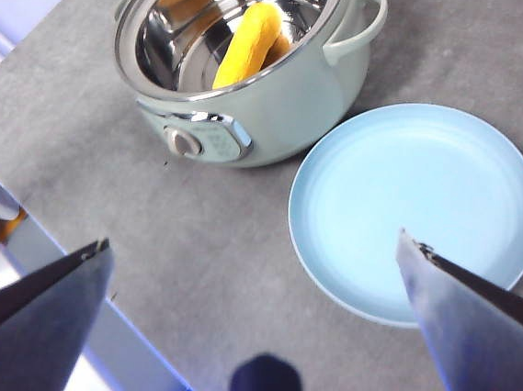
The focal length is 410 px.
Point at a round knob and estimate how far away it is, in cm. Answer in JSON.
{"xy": [181, 142], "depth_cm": 38.5}
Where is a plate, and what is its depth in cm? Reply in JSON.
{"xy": [428, 170], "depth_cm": 37.4}
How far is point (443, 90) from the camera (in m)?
0.41
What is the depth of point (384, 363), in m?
0.32
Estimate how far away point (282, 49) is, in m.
0.46
